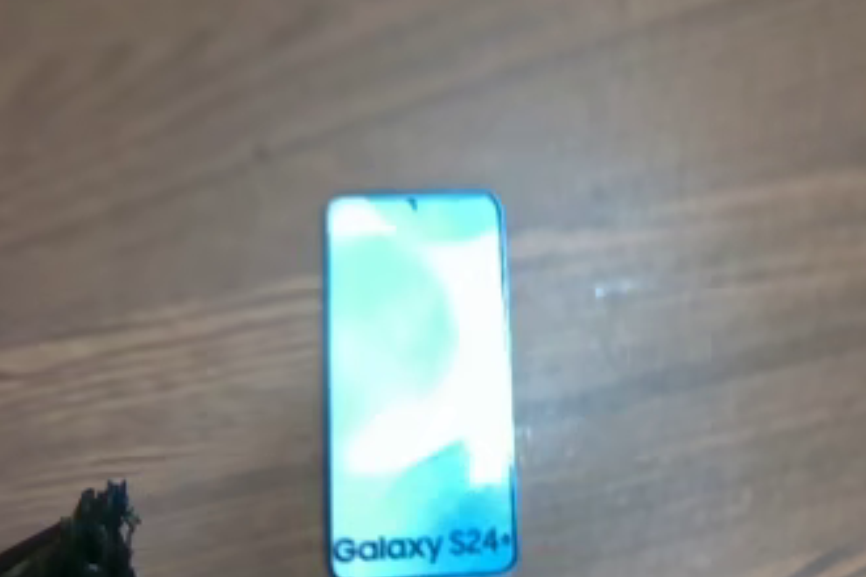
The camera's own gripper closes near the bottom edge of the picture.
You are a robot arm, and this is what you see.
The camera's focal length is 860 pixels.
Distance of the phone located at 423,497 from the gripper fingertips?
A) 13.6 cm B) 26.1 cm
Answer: B)
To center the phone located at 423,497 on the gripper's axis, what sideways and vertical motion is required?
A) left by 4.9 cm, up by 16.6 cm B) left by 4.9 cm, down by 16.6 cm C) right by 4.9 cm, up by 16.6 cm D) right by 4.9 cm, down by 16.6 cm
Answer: B)
